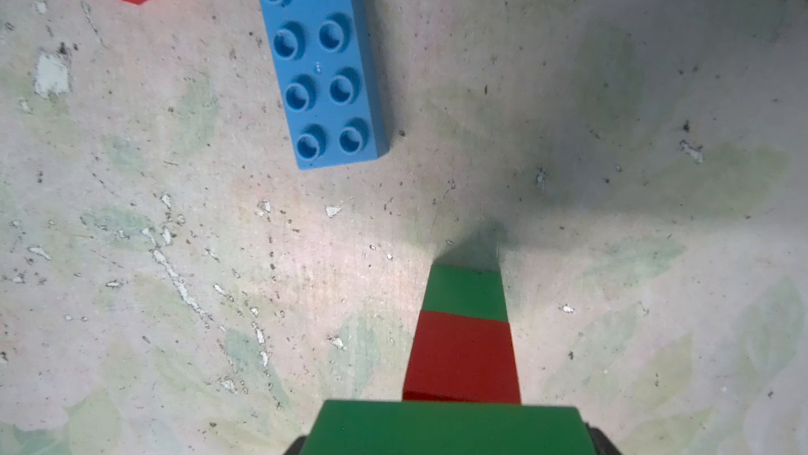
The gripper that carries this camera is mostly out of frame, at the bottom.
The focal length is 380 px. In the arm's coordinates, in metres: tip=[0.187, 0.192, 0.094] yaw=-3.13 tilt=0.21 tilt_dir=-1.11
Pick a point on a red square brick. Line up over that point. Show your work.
Red square brick: pixel (461, 358)
Where the gripper would land: (440, 445)
Error right in the image ≈ 0.004 m
Error up in the image ≈ 0.007 m
Image right, in the arm's axes = (cos(yaw), sin(yaw)) = (cos(-3.13), sin(-3.13)) = (-1.000, -0.012)
Image up, in the arm's axes = (-sin(yaw), cos(yaw)) = (0.012, -1.000)
Move = error right × image right + error up × image up = 0.004 × (-1.000, -0.012) + 0.007 × (0.012, -1.000) = (-0.004, -0.007) m
New position = tip + move = (0.187, 0.192) + (-0.004, -0.007) = (0.183, 0.185) m
Distance to move = √((-0.004)² + (-0.007)²) = 0.008 m
Lined up to begin with (within 0.02 m)? 0.008 < 0.02, so yes
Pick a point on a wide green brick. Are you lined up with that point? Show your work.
Wide green brick: pixel (449, 441)
Where the gripper would land: (440, 445)
Error right in the image ≈ 0.002 m
Error up in the image ≈ 0.015 m
Image right, in the arm's axes = (cos(yaw), sin(yaw)) = (cos(-3.13), sin(-3.13)) = (-1.000, -0.012)
Image up, in the arm's axes = (-sin(yaw), cos(yaw)) = (0.012, -1.000)
Move = error right × image right + error up × image up = 0.002 × (-1.000, -0.012) + 0.015 × (0.012, -1.000) = (-0.002, -0.015) m
New position = tip + move = (0.187, 0.192) + (-0.002, -0.015) = (0.185, 0.177) m
Distance to move = √((-0.002)² + (-0.015)²) = 0.015 m
Lined up (within 0.02 m)? 0.015 < 0.02, so yes
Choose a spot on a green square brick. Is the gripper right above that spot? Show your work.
Green square brick: pixel (466, 290)
Where the gripper would land: (440, 445)
Error right in the image ≈ 0.004 m
Error up in the image ≈ 0.011 m
Image right, in the arm's axes = (cos(yaw), sin(yaw)) = (cos(-3.13), sin(-3.13)) = (-1.000, -0.012)
Image up, in the arm's axes = (-sin(yaw), cos(yaw)) = (0.012, -1.000)
Move = error right × image right + error up × image up = 0.004 × (-1.000, -0.012) + 0.011 × (0.012, -1.000) = (-0.004, -0.011) m
New position = tip + move = (0.187, 0.192) + (-0.004, -0.011) = (0.183, 0.181) m
Distance to move = √((-0.004)² + (-0.011)²) = 0.012 m
Lined up (within 0.02 m)? 0.012 < 0.02, so yes
